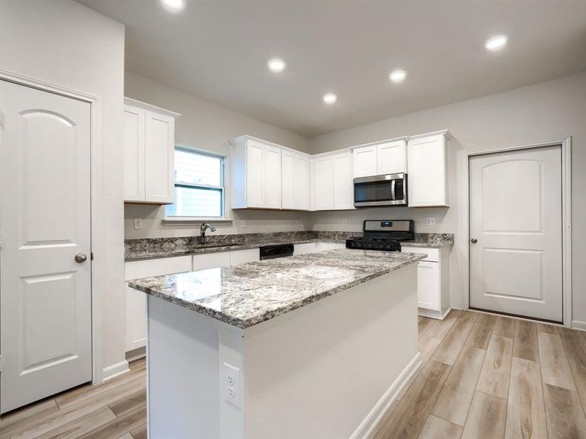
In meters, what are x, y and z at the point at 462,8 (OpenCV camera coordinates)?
(1.25, -1.56, 2.12)

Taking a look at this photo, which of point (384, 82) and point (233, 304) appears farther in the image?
point (384, 82)

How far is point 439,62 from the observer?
9.36 feet

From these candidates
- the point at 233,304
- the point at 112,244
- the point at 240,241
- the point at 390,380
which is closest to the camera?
the point at 233,304

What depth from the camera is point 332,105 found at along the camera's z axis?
3931mm

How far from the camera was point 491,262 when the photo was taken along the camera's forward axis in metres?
3.66

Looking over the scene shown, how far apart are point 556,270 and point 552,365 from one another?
1.45 metres

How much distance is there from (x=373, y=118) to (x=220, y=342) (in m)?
4.24

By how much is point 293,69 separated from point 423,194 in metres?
2.25

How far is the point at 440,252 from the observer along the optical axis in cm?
342

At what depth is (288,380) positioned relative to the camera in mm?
1059

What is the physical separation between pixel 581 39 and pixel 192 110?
3915mm

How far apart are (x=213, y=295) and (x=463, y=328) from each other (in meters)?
3.12

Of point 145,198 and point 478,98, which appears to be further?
point 478,98

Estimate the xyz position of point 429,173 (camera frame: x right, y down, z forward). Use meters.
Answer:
(1.76, -0.60, 3.70)

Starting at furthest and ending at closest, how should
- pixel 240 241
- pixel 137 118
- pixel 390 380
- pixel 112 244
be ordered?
1. pixel 240 241
2. pixel 137 118
3. pixel 112 244
4. pixel 390 380

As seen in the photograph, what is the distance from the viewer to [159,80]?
318 cm

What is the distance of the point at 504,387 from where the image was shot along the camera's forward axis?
2001 mm

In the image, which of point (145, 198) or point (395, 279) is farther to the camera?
point (145, 198)

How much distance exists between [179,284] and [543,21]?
3248 mm

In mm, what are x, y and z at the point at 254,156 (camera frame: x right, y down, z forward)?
(-532, -864, 3952)

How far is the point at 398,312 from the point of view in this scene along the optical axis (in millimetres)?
1979

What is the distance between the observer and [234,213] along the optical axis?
4.12 meters
